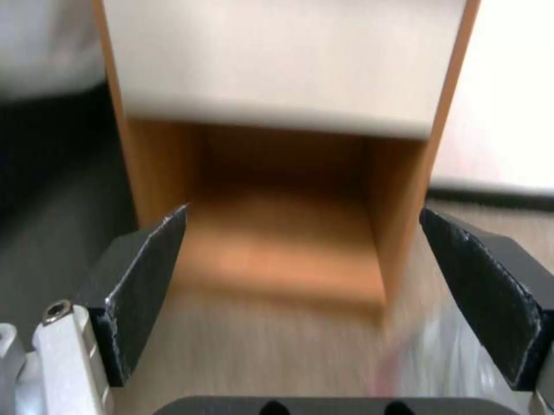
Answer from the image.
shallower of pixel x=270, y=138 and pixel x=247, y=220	pixel x=247, y=220
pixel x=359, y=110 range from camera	12.4in
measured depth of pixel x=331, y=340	17.6in
